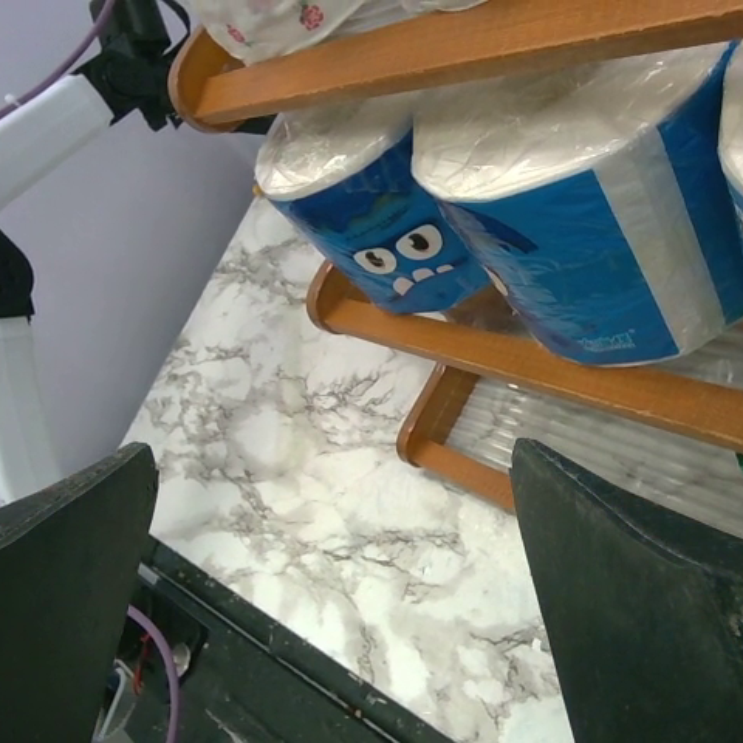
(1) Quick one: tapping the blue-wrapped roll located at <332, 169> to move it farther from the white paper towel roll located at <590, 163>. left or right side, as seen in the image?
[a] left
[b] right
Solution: [b] right
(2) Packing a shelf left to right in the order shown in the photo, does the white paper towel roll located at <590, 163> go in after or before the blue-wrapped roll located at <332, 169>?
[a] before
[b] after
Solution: [b] after
